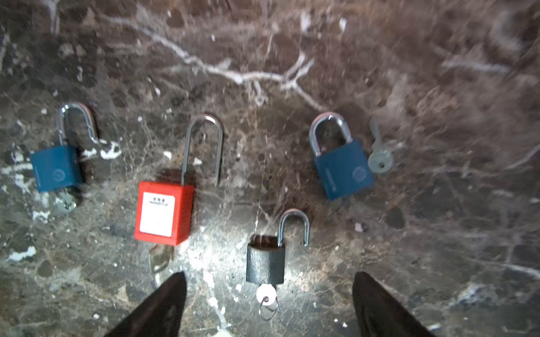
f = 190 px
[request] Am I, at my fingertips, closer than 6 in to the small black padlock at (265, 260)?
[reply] Yes.
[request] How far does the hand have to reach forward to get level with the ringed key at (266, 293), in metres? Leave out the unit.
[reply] 0.043
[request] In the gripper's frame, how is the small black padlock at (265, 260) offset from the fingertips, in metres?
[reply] 0.001 to the left, 0.039 down, 0.046 forward
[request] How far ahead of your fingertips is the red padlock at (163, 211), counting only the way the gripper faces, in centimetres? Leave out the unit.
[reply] 6.2
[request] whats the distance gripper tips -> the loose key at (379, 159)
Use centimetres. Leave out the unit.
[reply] 12.7
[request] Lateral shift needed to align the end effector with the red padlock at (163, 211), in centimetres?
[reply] 8.2 to the left
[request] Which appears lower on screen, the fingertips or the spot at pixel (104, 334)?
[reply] The spot at pixel (104, 334).
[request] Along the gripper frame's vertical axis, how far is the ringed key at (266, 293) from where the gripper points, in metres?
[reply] 0.074 down
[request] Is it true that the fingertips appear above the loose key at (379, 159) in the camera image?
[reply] No.
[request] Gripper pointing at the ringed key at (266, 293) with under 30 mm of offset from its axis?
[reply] No.
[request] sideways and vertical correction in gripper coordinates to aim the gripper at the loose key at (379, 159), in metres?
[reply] 0.093 to the right, 0.029 up
